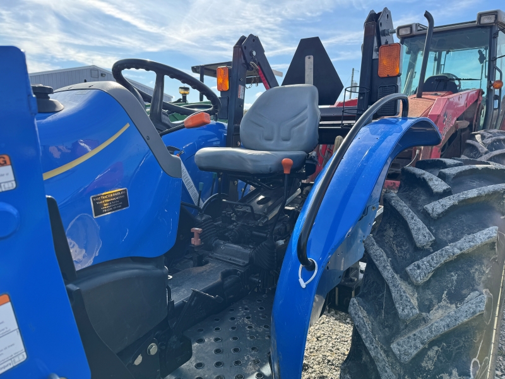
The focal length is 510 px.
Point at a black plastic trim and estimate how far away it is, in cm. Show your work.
Pixel: (137, 120)
Endpoints: (96, 81), (182, 175)
Size in the image = √((182 - 96)² + (175 - 81)²) = 127 px
Actual size ≈ 41.6 cm
Distance from the camera = focal length · actual size / size in the image = 510 · 41.6 / 127 = 167.1 cm
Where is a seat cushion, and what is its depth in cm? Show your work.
Pixel: (245, 160)
Endpoints: (194, 158), (304, 161)
Size in the image = √((304 - 194)² + (161 - 158)²) = 110 px
Actual size ≈ 49.3 cm
Distance from the camera = focal length · actual size / size in the image = 510 · 49.3 / 110 = 228.6 cm
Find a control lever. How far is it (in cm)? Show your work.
Pixel: (286, 173)
Endpoints: (272, 238), (289, 158)
Size in the image = √((289 - 272)² + (238 - 158)²) = 82 px
Actual size ≈ 35.1 cm
Distance from the camera = focal length · actual size / size in the image = 510 · 35.1 / 82 = 218.3 cm
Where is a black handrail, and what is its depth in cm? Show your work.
Pixel: (333, 169)
Endpoints: (298, 259), (391, 93)
Size in the image = √((391 - 298)² + (259 - 93)²) = 190 px
Actual size ≈ 59.7 cm
Distance from the camera = focal length · actual size / size in the image = 510 · 59.7 / 190 = 160.2 cm
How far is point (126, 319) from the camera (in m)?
1.566
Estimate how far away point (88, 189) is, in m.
1.493
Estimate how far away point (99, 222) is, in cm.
151.6
